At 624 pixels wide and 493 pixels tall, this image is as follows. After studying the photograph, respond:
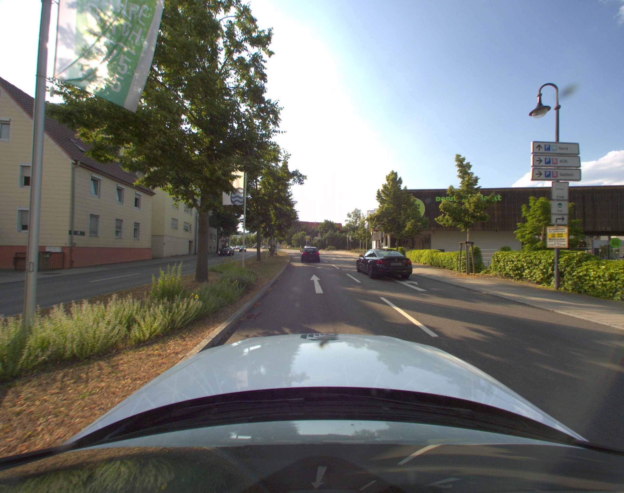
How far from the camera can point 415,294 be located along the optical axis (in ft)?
23.8

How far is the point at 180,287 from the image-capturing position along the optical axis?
5084 mm

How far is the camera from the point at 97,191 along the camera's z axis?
17.6 metres

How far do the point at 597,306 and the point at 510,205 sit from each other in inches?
1200

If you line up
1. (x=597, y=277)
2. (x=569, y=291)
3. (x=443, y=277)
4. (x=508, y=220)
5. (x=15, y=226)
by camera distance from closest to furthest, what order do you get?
(x=597, y=277) → (x=569, y=291) → (x=443, y=277) → (x=15, y=226) → (x=508, y=220)

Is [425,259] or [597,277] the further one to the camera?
[425,259]

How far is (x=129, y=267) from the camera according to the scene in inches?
694

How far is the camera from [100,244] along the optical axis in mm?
17662

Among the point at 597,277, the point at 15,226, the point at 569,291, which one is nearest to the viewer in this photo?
the point at 597,277

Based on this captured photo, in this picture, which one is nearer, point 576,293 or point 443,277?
point 576,293

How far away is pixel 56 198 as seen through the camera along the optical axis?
1508cm

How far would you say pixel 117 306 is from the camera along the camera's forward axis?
4.06 metres

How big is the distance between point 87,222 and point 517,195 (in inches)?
1725

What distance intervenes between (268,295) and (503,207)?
3434cm

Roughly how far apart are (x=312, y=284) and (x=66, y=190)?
1782cm

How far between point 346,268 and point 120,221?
64.4 ft

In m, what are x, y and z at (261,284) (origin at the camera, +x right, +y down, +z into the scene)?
(-2.04, 1.45, 8.63)

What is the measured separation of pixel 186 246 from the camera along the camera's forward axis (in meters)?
34.2

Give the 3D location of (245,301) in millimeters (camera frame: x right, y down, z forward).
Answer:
(-1857, 1459, 6137)

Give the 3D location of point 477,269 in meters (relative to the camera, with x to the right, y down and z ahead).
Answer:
(8.24, 1.25, 11.98)

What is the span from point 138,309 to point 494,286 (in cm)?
1033

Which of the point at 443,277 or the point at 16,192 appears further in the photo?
the point at 16,192

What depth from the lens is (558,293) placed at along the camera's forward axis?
7.05 metres
